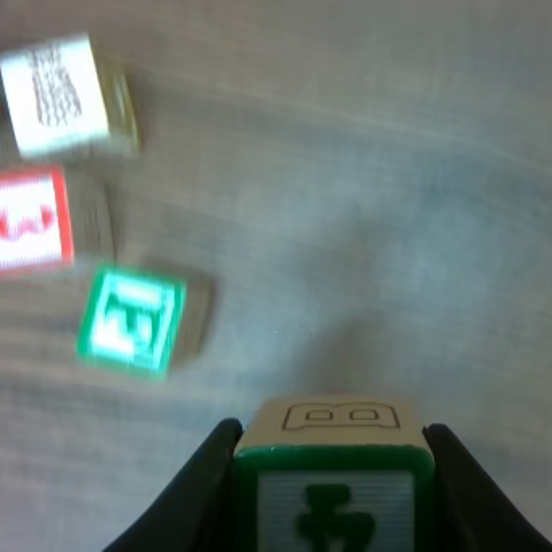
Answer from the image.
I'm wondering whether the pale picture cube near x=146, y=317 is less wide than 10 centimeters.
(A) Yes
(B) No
A
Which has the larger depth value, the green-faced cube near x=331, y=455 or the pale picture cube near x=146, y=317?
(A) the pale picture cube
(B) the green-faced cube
A
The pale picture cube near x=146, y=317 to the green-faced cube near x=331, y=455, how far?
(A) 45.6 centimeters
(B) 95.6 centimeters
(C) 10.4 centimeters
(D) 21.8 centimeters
C
